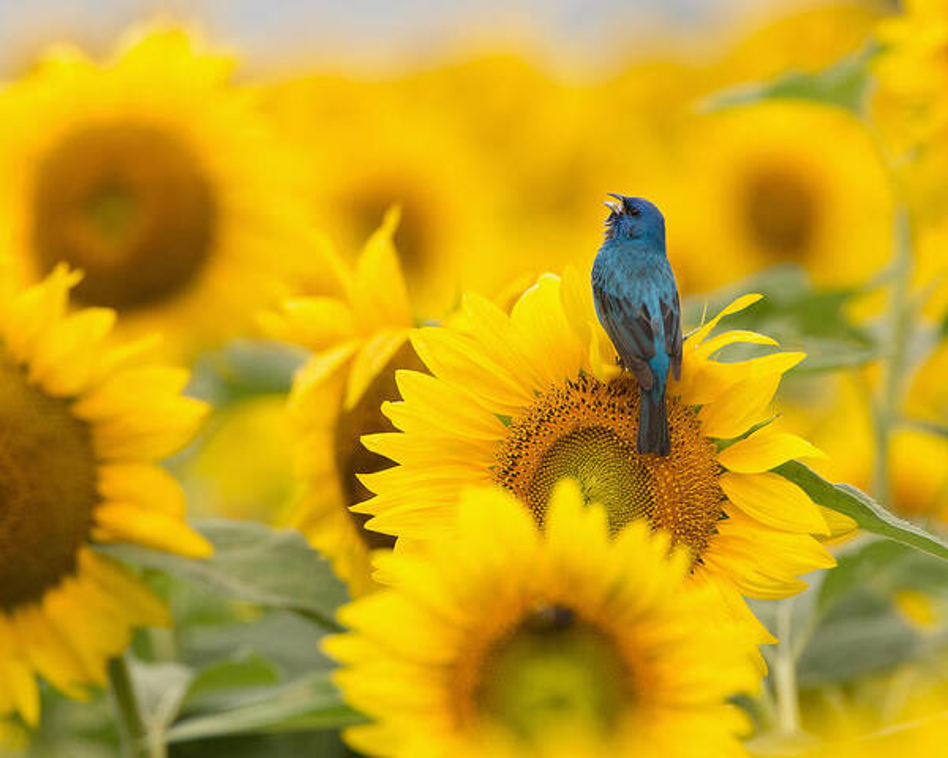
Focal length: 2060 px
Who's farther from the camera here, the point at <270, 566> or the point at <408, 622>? point at <270, 566>
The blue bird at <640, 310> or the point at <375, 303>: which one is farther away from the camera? point at <375, 303>
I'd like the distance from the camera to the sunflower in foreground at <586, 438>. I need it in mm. 996
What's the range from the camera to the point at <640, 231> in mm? 948
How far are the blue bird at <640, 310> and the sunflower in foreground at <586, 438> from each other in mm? 94
